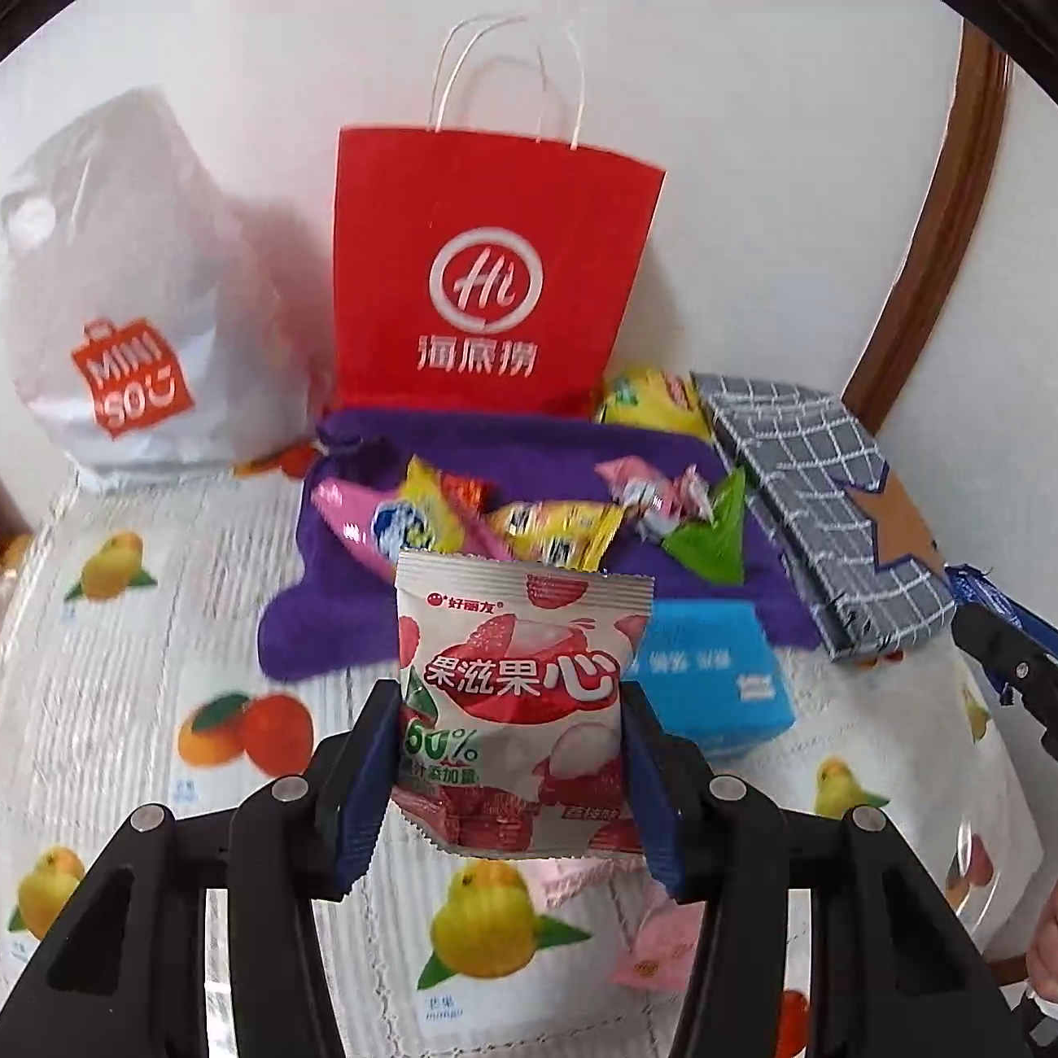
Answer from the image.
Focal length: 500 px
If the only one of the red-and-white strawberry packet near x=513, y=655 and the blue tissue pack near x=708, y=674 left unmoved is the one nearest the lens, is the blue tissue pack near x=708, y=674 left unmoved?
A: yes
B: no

B

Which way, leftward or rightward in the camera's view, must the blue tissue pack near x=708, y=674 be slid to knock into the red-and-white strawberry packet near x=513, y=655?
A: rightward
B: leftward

B

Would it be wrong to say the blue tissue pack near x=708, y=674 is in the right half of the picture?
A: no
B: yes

A

